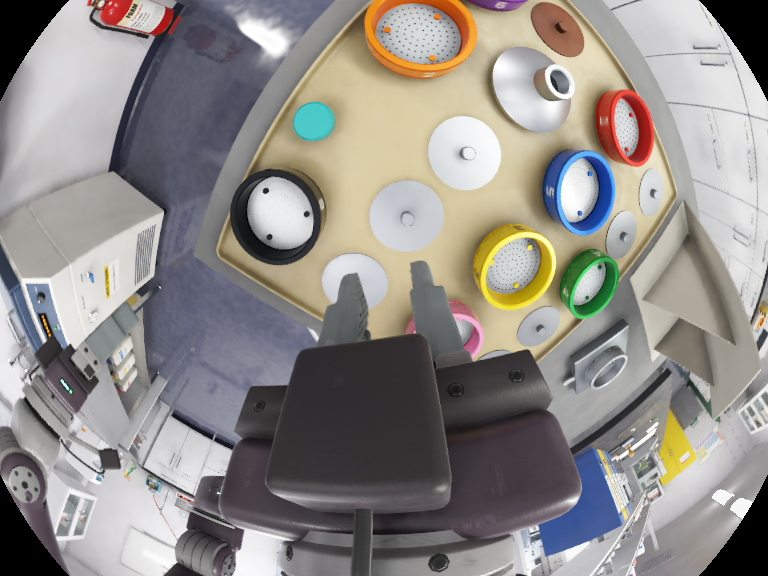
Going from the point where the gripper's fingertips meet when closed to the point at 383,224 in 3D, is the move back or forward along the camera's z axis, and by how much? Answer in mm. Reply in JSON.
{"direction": "forward", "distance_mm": 82}

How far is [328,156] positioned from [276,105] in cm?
7.6

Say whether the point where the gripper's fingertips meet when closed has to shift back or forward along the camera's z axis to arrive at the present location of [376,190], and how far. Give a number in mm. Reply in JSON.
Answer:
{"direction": "forward", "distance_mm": 67}

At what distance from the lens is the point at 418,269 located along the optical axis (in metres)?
0.139

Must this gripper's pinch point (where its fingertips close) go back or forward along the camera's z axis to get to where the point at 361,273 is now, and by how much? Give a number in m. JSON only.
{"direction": "forward", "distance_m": 0.109}

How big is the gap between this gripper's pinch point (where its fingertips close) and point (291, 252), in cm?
12.6

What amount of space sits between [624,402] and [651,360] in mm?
190

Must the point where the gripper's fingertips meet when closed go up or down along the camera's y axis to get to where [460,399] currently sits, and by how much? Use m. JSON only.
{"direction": "down", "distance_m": 0.030}

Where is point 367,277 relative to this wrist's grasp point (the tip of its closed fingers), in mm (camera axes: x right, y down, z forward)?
(-20, -10, 111)

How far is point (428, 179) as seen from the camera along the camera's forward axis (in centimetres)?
22.0

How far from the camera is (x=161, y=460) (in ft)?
4.954

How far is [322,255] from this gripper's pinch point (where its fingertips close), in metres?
0.124

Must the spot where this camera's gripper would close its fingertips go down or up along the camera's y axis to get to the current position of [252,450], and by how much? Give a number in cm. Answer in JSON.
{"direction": "down", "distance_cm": 4.7}

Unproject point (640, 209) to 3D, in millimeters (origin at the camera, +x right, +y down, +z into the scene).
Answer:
(355, -109, 217)

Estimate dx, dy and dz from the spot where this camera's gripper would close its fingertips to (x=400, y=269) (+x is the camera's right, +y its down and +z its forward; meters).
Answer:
(0.015, -0.018, 0.109)

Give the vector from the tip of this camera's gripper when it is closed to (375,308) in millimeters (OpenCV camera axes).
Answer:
(-12, 24, 133)

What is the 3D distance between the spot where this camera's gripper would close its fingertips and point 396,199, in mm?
107

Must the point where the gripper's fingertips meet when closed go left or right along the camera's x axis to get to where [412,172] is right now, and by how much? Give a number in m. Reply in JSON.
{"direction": "right", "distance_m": 0.023}

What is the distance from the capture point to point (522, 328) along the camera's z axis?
12.15 inches

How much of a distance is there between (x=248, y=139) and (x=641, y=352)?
2.679ft
